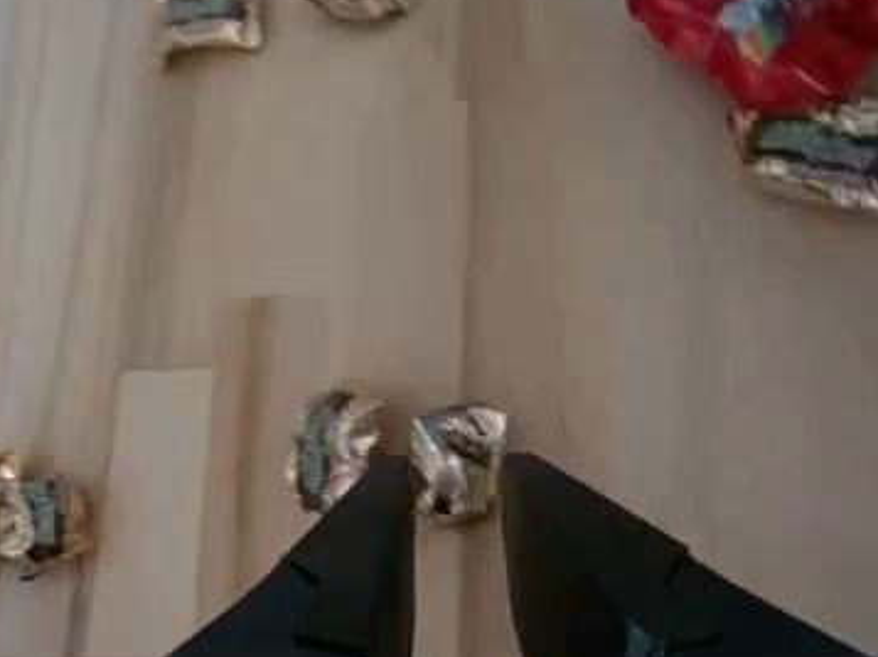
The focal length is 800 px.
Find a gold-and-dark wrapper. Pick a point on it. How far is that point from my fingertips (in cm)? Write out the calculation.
Where the fingertips would meet: at (448, 493), depth: about 11.0 cm
Gold-and-dark wrapper: at (842, 158), depth: about 21.5 cm
Forward = object depth - fingertip depth = 21.5 - 11.0 = 10.5 cm
Right of the fingertips: about 11.7 cm
Down from the fingertips: about -7.2 cm
Straight-line distance = sqrt(forward^2 + right^2 + down^2) = sqrt(10.5^2 + 11.7^2 + (-7.2)^2) = 17.3 cm
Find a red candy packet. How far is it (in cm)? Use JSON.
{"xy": [788, 52], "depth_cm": 21.9}
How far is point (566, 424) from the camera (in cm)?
23.8
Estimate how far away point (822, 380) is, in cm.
21.5
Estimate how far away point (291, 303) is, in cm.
28.2
